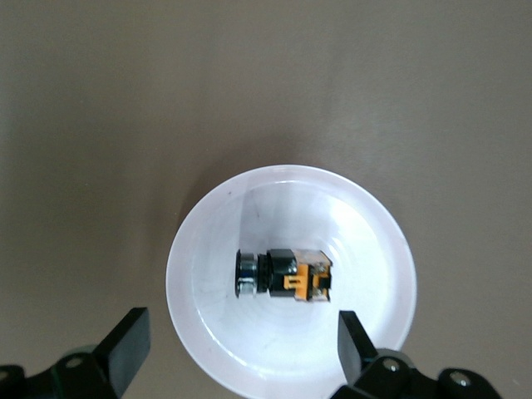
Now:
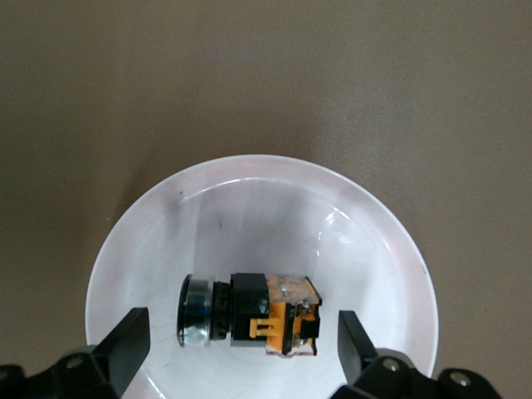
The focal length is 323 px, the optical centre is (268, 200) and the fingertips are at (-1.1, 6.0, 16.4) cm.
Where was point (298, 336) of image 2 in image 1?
[317, 288]
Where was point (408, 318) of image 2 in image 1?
[396, 279]
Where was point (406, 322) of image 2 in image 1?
[395, 282]
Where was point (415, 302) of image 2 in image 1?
[400, 267]
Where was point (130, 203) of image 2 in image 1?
[195, 202]
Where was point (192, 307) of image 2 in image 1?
[244, 270]
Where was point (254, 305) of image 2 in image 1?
[286, 266]
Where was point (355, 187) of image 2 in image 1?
[355, 186]
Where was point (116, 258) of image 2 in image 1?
[186, 242]
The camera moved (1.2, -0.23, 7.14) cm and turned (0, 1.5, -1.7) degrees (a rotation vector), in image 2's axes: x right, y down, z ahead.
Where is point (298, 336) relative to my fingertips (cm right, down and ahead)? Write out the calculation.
Same point in image 1: (317, 288)
Lens distortion: small
Without the rotation = (317, 288) rotated by (0, -1.5, 1.7) degrees = (306, 289)
Parallax in y = 289 - 336 = -47 px
Pixels from centre = 289 - 200 = 89 px
Depth = (focal length * move down - pixels from centre * move ahead) / parallax = (323 * (-0.23) - 89 * 7.14) / (-47) = (-74.29 - 635.46) / (-47) = -709.75 / (-47) = 15.1 cm
Right of the camera = (x - centre x) * depth / focal length = (298 - 268) * 15.1 / 323 = 1.4 cm
Down from the camera = (y - centre y) * depth / focal length = (336 - 200) * 15.1 / 323 = 6.4 cm
Offset = (right, down, depth) - fingertips = (1.4, 6.4, 15.1) - (-1.1, 6.0, 16.4) = (2.5, 0.4, -1.3) cm
Would the fingertips close on that exact spot? maybe
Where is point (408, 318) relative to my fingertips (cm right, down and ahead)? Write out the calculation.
Same point in image 1: (396, 279)
Lens distortion: small
Without the rotation = (396, 279) rotated by (0, -1.5, 1.7) degrees = (384, 282)
Parallax in y = 282 - 318 = -36 px
Pixels from centre = 282 - 200 = 82 px
Depth = (focal length * move down - pixels from centre * move ahead) / parallax = (323 * (-0.23) - 82 * 7.14) / (-36) = (-74.29 - 585.48) / (-36) = -659.77 / (-36) = 18.3 cm
Right of the camera = (x - centre x) * depth / focal length = (408 - 268) * 18.3 / 323 = 7.9 cm
Down from the camera = (y - centre y) * depth / focal length = (318 - 200) * 18.3 / 323 = 6.7 cm
Offset = (right, down, depth) - fingertips = (7.9, 6.7, 18.3) - (-1.1, 6.0, 16.4) = (9.0, 0.7, 1.9) cm
Would the fingertips close on that exact spot? no
